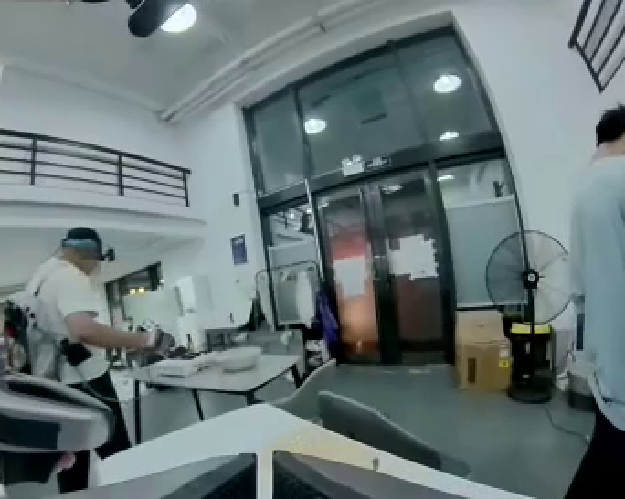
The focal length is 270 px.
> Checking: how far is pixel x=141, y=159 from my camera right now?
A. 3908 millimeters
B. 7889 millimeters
A
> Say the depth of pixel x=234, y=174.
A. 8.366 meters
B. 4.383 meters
B
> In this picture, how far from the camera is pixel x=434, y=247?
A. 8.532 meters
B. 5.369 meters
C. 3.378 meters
C
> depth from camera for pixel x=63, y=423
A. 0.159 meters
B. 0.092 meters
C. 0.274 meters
B
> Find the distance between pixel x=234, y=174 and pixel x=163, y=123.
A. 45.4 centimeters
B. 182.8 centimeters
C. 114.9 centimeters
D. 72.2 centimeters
B
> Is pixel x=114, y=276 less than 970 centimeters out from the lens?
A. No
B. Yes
B
